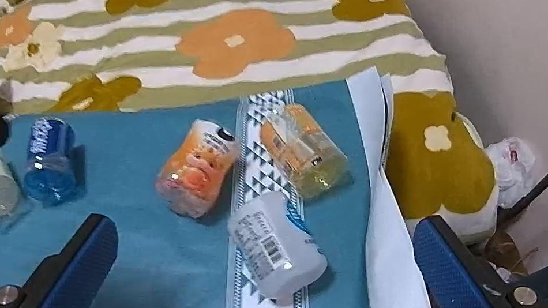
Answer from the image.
Q: Split the photo with one vertical cut so the blue cup at (x=49, y=158) and the amber cup at (x=305, y=153) land in different parts: is the amber cup at (x=305, y=153) in the left or right part?
A: right
Q: Turn this picture upside down. Is the blue cup at (x=49, y=158) then on the left or right of the amber cup at (x=305, y=153)?
A: right
